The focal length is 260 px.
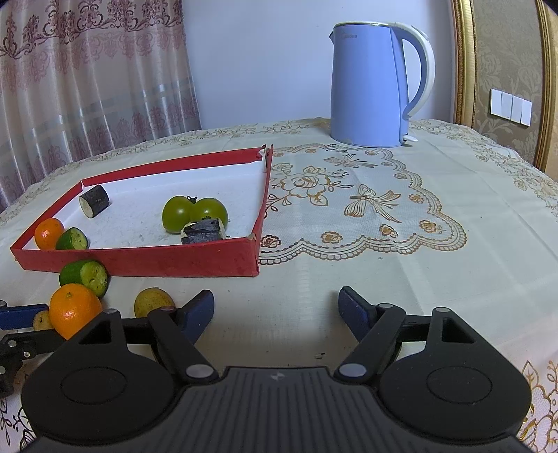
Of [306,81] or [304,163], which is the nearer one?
[304,163]

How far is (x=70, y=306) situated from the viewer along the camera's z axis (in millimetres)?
126

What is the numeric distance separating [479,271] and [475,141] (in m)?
0.474

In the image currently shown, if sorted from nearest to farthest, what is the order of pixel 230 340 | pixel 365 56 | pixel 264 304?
pixel 230 340 < pixel 264 304 < pixel 365 56

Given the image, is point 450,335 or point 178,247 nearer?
point 450,335

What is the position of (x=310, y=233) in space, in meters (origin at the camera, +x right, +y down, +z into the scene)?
(0.029, 0.002, 0.222)

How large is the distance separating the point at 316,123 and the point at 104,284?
0.533m

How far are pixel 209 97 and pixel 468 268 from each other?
1.322 m

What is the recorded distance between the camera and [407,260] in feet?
0.599

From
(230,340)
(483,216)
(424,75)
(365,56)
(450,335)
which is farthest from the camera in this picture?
(365,56)

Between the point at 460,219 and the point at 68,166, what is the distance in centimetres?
91.9

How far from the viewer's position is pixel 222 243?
16.4 centimetres

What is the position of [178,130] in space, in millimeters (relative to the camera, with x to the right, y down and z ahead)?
(-513, -531, 1231)

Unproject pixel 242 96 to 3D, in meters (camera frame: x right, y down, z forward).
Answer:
(-0.157, -0.631, 1.095)

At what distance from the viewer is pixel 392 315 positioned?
0.273 ft

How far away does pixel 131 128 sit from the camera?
3.123ft

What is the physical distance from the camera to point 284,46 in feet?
2.890

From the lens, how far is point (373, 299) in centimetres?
15.7

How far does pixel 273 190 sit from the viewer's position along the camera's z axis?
29.6 cm

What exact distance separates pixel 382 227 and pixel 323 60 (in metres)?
0.939

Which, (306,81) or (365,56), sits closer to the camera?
(365,56)

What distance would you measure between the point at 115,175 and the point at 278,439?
15.80 inches

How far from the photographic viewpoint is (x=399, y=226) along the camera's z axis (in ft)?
0.719
